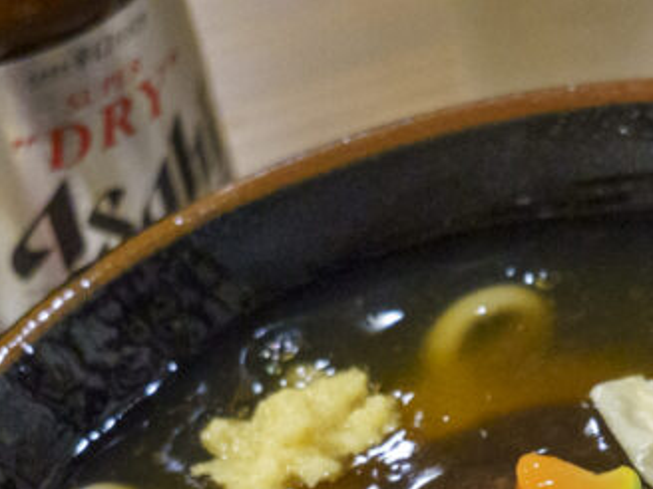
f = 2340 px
Seen from the camera, the grated ginger lies at a depth of 39 centimeters.
From the look of it, the spot at (70, 96) is 44 centimeters from the camera.
The camera sees the spot at (245, 297) at a depth of 41 centimeters.
Along the camera's viewing axis, the spot at (243, 295) is 41 centimeters out.
The distance from the camera to the spot at (421, 430) is 39 centimeters.
The vector from the grated ginger near (297, 436) to the spot at (243, 295) has a length of 4 centimeters.
